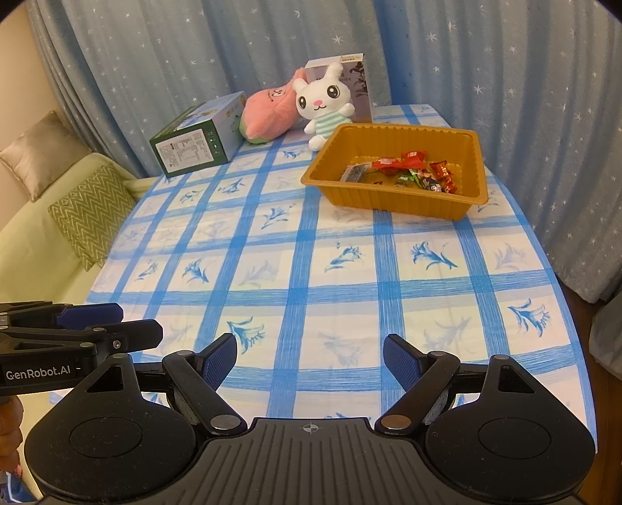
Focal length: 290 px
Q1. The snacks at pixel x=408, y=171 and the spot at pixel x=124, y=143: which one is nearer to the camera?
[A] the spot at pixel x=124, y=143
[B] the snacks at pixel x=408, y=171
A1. B

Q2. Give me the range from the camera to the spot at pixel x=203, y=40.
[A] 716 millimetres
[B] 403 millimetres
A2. A

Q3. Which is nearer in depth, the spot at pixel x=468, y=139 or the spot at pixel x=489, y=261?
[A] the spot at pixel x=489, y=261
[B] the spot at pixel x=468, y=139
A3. A

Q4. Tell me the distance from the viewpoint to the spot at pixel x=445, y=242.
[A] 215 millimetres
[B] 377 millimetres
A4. B

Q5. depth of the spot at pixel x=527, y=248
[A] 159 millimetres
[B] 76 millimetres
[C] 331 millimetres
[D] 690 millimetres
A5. C

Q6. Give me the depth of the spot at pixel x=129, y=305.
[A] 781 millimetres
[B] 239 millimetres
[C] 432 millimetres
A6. C

